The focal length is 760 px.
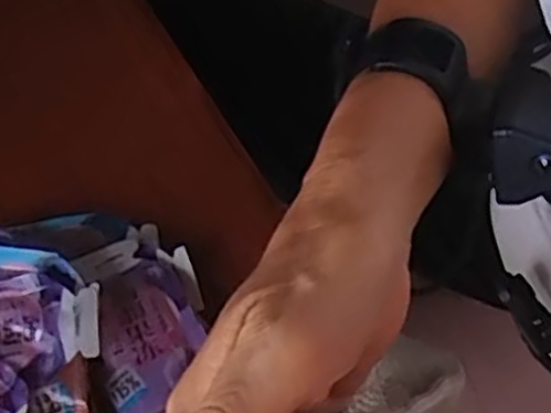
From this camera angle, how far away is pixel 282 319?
0.198 m

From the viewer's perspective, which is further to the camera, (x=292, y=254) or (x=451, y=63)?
(x=451, y=63)

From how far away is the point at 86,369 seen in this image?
0.307 meters

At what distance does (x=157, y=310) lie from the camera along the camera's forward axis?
325mm

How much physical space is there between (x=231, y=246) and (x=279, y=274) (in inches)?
5.48

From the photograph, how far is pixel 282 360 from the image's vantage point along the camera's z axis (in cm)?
19.4

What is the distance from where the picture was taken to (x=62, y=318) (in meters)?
0.312

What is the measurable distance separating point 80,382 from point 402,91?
0.554ft

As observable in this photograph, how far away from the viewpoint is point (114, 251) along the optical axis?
0.338 metres

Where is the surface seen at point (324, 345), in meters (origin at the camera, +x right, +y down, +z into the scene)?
(0.013, 0.037, 0.200)

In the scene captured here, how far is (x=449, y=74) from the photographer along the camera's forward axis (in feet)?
0.969

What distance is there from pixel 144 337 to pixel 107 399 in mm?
29

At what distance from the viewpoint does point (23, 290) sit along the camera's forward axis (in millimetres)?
324

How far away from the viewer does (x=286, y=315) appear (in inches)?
7.83

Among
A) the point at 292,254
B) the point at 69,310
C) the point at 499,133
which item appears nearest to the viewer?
the point at 292,254

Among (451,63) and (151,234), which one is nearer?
(451,63)

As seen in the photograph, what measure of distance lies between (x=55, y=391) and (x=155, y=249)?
0.246ft

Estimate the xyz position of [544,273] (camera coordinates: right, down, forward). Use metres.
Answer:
(0.130, 0.032, 0.366)

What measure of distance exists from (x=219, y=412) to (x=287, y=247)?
55 mm

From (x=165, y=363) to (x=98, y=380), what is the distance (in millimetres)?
28

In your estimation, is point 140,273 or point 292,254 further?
point 140,273

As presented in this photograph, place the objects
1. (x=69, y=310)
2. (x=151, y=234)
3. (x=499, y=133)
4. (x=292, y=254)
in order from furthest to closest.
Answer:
(x=151, y=234) > (x=69, y=310) > (x=499, y=133) > (x=292, y=254)

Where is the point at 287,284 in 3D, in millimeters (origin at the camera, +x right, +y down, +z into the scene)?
(3, 21, 209)
